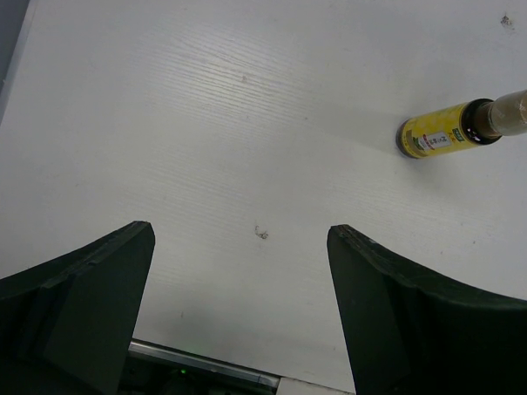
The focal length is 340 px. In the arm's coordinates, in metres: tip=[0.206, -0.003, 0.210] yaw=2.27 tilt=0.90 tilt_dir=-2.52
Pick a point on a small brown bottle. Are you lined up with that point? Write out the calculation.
Small brown bottle: pixel (475, 124)
Spot straight below the gripper: (229, 210)
Gap right in the image ≈ 0.180 m
Gap up in the image ≈ 0.068 m
Image right, in the arm's axes = (cos(yaw), sin(yaw)) = (cos(2.27), sin(2.27)) = (-0.644, 0.765)
Image up, in the arm's axes = (-sin(yaw), cos(yaw)) = (-0.765, -0.644)
Move = gap right × image right + gap up × image up = 0.180 × (-0.644, 0.765) + 0.068 × (-0.765, -0.644) = (-0.168, 0.094) m
Goal = tip + move = (0.206, -0.003) + (-0.168, 0.094) = (0.038, 0.091) m
Length of the move = √((-0.168)² + 0.094²) = 0.193 m
Lined up (within 0.02 m)? 0.193 ≥ 0.02, so no
